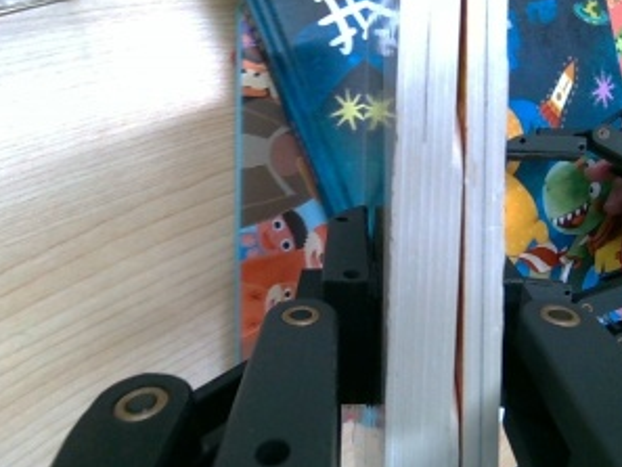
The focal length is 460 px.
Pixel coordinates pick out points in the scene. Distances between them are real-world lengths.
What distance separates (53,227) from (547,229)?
24.7 centimetres

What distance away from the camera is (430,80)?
6.9cm

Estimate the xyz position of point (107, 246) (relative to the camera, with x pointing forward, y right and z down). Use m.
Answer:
(0.198, -0.084, 0.005)

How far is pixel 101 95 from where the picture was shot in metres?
0.194

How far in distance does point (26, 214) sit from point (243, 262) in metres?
0.085

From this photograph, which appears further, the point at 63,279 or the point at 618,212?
the point at 618,212

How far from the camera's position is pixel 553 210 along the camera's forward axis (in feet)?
0.829

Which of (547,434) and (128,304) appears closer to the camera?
(547,434)

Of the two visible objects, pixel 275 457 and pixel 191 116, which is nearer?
pixel 275 457

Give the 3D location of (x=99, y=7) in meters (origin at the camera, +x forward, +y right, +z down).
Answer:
(0.191, -0.084, -0.091)

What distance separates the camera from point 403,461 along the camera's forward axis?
6.7 cm

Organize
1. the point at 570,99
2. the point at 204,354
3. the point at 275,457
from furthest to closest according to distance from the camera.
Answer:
the point at 570,99 → the point at 204,354 → the point at 275,457

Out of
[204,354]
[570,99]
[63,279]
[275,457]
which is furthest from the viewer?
[570,99]

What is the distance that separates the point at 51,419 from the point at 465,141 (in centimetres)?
20.2

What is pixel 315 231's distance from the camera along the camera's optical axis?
20.9cm

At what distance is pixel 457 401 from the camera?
6.9 centimetres

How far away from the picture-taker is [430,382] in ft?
0.224

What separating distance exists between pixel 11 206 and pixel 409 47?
175 mm

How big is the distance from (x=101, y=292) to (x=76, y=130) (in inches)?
2.61

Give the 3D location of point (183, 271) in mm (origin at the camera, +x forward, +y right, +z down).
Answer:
(209, -56, 17)

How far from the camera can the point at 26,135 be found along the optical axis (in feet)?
0.609

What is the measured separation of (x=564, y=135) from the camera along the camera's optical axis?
8.09 inches

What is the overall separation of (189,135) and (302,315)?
0.148m
